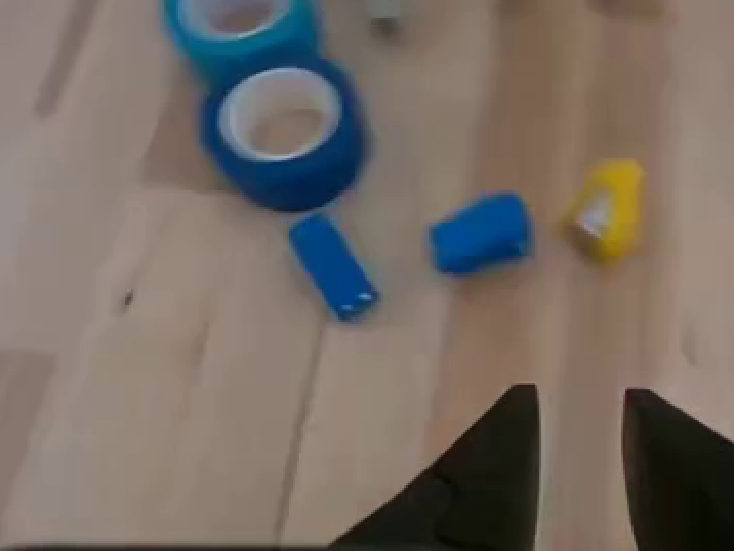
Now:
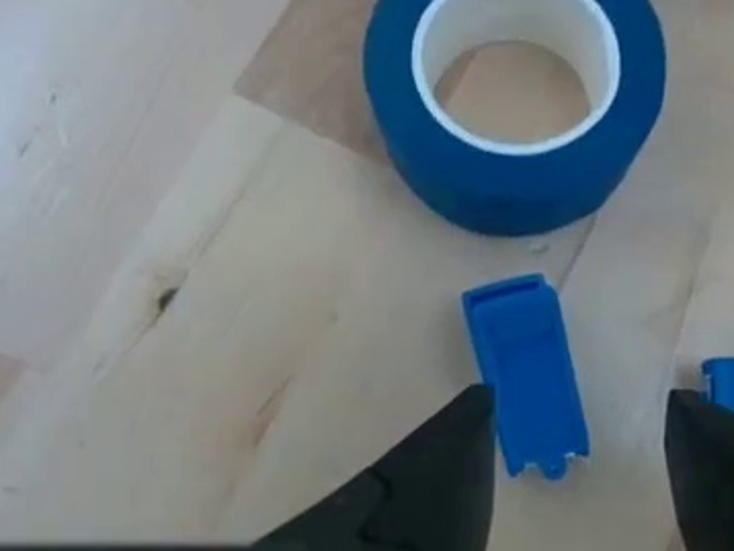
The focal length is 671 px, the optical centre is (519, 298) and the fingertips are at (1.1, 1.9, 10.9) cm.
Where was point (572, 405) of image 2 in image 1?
[357, 271]
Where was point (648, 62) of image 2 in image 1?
[352, 91]
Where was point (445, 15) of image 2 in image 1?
[242, 106]
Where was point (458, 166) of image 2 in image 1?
[267, 171]
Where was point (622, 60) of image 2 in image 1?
[340, 95]
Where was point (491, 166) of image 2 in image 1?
[284, 165]
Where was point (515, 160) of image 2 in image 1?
[296, 158]
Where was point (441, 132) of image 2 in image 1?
[254, 158]
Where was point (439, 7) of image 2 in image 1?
[236, 102]
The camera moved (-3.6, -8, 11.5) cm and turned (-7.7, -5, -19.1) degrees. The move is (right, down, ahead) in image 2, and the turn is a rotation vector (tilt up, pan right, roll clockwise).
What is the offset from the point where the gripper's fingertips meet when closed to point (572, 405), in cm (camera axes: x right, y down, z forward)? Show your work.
Same point in image 1: (357, 271)
Lens distortion: small
Without the rotation = (357, 271) rotated by (7.7, 5, 19.1) degrees = (447, 140)
Disparity in y = 140 - 405 = -265 px
Pixels from centre = 140 - 298 = -158 px
Depth = (focal length × move down - pixels from centre × move ahead) / disparity = (671 × (-8) - (-158) × 11.5) / (-265) = (-5368 - (-1817)) / (-265) = -3551 / (-265) = 13.4 cm
Right of the camera = (x - centre x) × depth / focal length = (572 - 519) × 13.4 / 671 = 1.1 cm
Down from the camera = (y - centre y) × depth / focal length = (405 - 298) × 13.4 / 671 = 2.1 cm
Offset = (right, down, depth) - fingertips = (1.1, 2.1, 13.4) - (1.1, 1.9, 10.9) = (0.0, 0.2, 2.5) cm
Would the fingertips close on that exact spot? no
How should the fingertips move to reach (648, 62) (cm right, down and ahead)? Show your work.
Same point in image 1: (352, 91)
Lens distortion: small
Without the rotation = (352, 91) rotated by (7.7, 5, 19.1) degrees = (499, -44)
Disparity in x = 499 - 648 = -149 px
Pixels from centre = 499 - 519 = -20 px
Depth = (focal length × move right - pixels from centre × move ahead) / disparity = (671 × (-3.6) - (-20) × 11.5) / (-149) = (-2415.6 - (-230)) / (-149) = -2185.6 / (-149) = 14.7 cm
Right of the camera = (x - centre x) × depth / focal length = (648 - 519) × 14.7 / 671 = 2.8 cm
Down from the camera = (y - centre y) × depth / focal length = (62 - 298) × 14.7 / 671 = -5.2 cm
Offset = (right, down, depth) - fingertips = (2.8, -5.2, 14.7) - (1.1, 1.9, 10.9) = (1.7, -7.1, 3.8) cm
Would the fingertips close on that exact spot? no
